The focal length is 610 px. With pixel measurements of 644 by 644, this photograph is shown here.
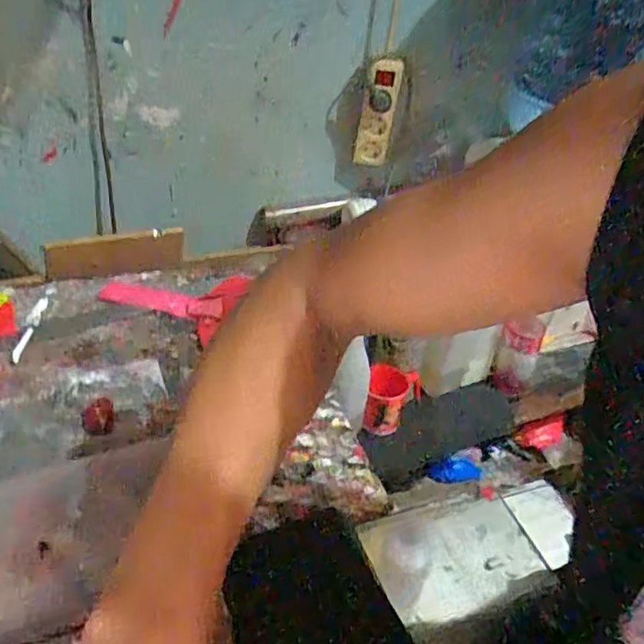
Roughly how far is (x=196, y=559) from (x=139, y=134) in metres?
0.819

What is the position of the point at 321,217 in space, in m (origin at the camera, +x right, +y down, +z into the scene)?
(-0.001, -0.193, 1.121)

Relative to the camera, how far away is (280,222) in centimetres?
106.8

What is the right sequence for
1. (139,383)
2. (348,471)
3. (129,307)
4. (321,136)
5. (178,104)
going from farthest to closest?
(321,136), (178,104), (129,307), (139,383), (348,471)

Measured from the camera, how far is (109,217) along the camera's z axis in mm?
1174

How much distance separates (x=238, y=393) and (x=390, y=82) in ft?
2.328

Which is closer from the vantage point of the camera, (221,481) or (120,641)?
(120,641)

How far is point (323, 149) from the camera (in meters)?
1.098

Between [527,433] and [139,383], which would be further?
[527,433]

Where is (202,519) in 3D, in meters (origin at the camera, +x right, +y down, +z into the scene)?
(-0.061, 0.100, 0.308)

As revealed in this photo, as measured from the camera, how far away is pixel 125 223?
4.034ft

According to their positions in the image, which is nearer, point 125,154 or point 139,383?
point 139,383

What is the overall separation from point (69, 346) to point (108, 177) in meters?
0.517

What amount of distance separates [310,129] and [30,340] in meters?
0.595

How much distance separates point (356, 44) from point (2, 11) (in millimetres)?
491

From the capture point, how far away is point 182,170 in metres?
1.088

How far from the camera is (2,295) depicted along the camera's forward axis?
2.259ft

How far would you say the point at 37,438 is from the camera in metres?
0.544

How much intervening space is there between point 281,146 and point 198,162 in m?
0.153

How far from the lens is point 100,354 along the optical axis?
0.647m

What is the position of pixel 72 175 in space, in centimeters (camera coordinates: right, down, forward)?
(-41.3, -24.3, 100.3)

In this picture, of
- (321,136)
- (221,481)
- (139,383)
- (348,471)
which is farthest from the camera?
(321,136)

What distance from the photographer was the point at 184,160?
43.38 inches
